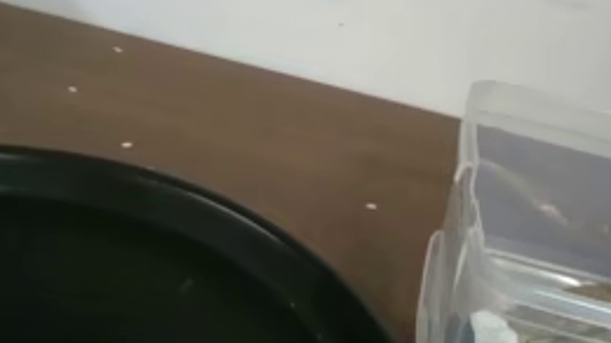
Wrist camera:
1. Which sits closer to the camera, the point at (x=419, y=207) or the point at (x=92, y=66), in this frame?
The point at (x=419, y=207).
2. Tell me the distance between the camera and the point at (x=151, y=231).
40.1 cm.
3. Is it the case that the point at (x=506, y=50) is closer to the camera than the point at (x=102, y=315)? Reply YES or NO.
NO.
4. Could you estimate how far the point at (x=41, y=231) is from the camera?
39.2 cm.
